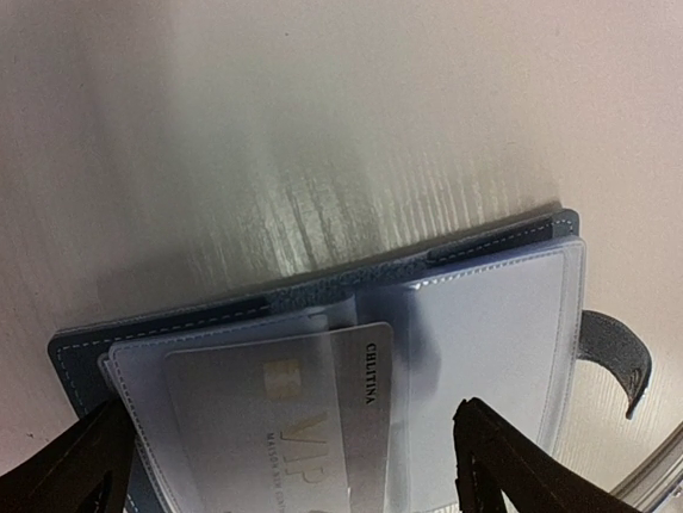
gripper tip distance to the pale credit card near x=278, y=418: 0.5 centimeters.
